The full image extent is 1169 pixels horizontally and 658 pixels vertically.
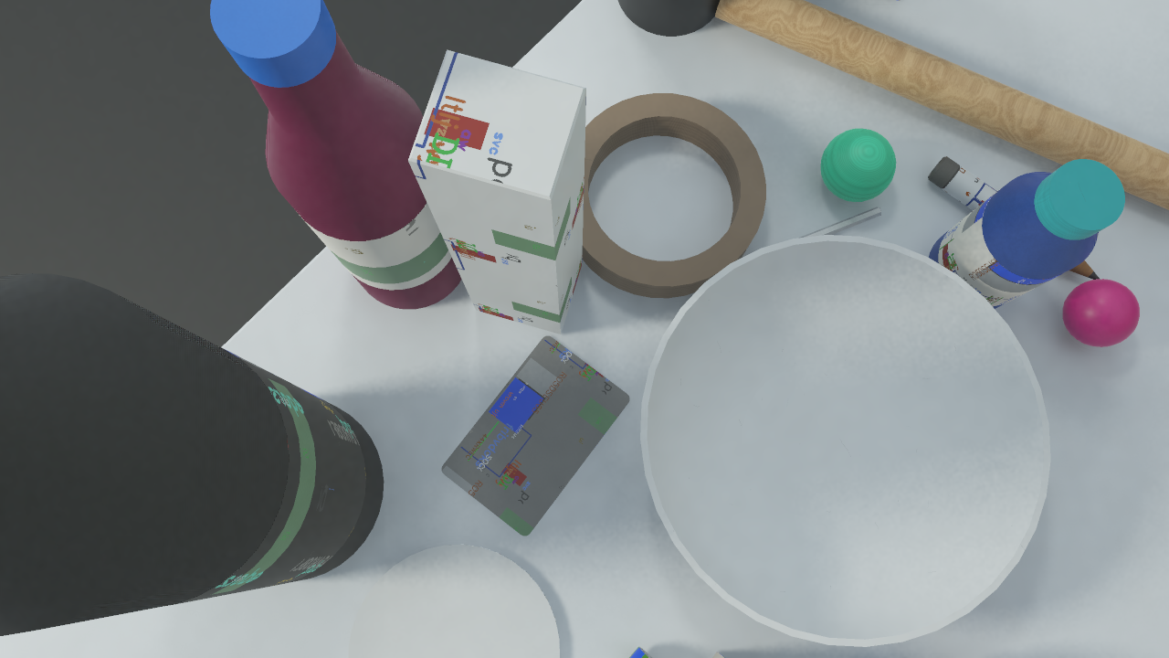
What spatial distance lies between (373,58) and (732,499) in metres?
0.897

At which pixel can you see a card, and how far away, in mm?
(535, 435), 461 mm

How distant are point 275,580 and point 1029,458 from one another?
0.328 meters

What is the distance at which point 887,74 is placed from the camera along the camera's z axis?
483 millimetres

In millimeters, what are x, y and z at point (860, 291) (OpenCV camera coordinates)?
(134, -18, 455)

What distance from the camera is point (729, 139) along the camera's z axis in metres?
0.470

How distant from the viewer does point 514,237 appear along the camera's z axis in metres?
0.327

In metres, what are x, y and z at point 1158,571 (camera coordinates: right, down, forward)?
(0.277, 0.117, 0.451)

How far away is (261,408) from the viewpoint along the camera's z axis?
288 mm

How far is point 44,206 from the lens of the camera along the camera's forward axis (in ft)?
3.690

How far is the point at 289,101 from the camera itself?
0.278 metres

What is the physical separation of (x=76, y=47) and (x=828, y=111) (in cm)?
104.3

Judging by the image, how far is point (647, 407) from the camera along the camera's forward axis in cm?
41.7

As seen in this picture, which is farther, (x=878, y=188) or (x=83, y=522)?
(x=878, y=188)

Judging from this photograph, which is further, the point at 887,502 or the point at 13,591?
the point at 887,502

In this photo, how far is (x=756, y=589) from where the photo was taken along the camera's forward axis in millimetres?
417

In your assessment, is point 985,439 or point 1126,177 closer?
point 985,439

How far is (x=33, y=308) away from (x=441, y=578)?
267mm
